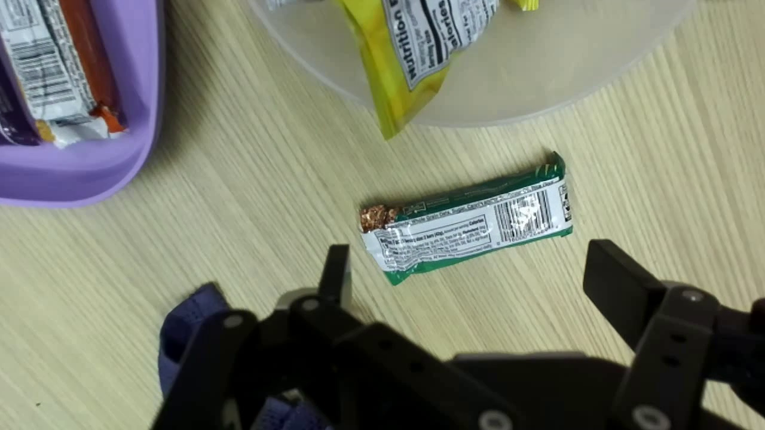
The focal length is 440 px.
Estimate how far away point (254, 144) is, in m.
0.27
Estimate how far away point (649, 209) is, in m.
0.28
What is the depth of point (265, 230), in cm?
28.5
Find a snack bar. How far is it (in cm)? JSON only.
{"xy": [469, 224], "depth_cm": 25.9}
